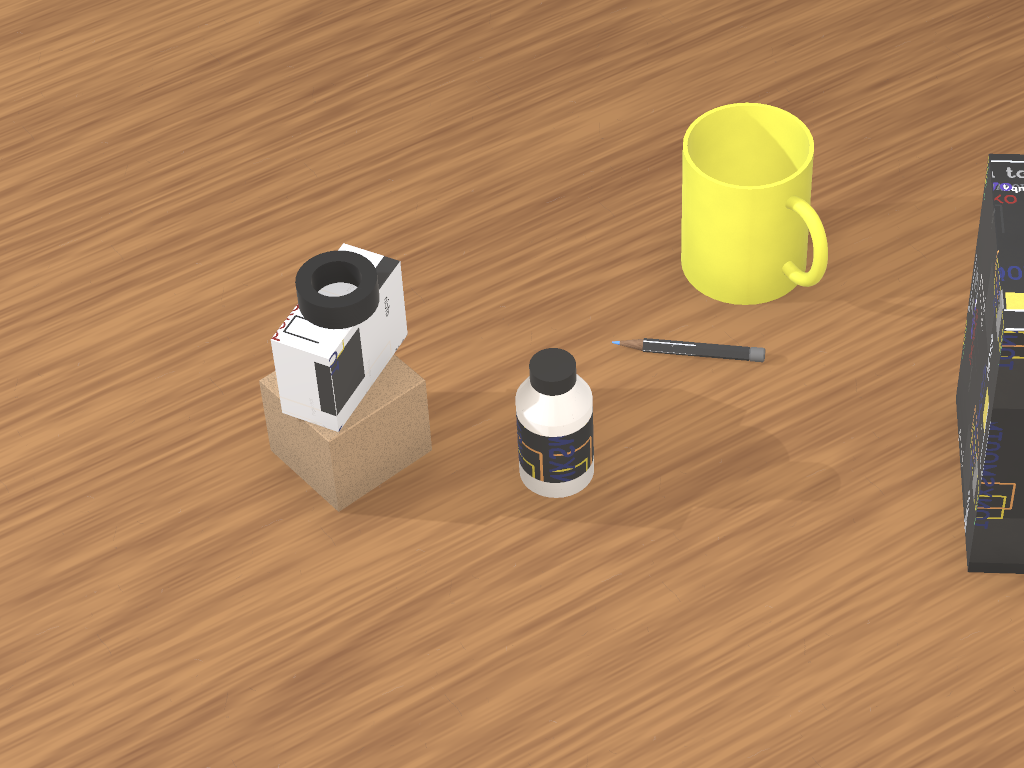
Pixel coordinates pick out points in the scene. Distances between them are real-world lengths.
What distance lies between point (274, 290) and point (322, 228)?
0.071 metres

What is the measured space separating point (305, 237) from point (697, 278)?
29.2 centimetres

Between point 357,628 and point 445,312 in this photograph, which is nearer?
point 357,628

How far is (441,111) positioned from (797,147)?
313mm

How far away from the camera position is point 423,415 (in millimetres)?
1626

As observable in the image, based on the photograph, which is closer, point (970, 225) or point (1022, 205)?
point (1022, 205)

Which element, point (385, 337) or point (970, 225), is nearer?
point (385, 337)

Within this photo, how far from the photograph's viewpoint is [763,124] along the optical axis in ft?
5.670

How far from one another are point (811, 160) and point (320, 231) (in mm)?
371

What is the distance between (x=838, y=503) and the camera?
1.610m

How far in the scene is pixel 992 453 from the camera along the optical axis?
148.3 centimetres

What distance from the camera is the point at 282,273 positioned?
1.780 m

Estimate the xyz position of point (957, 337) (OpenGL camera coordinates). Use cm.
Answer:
(31.0, 3.2, -170.9)

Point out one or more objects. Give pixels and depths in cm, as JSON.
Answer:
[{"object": "mug", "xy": [749, 222], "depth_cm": 168.1}]

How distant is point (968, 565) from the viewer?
5.125 ft

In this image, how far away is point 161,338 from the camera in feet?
5.707

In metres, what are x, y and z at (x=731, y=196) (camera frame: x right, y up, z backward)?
(0.149, 0.127, -1.667)

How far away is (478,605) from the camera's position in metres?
1.564
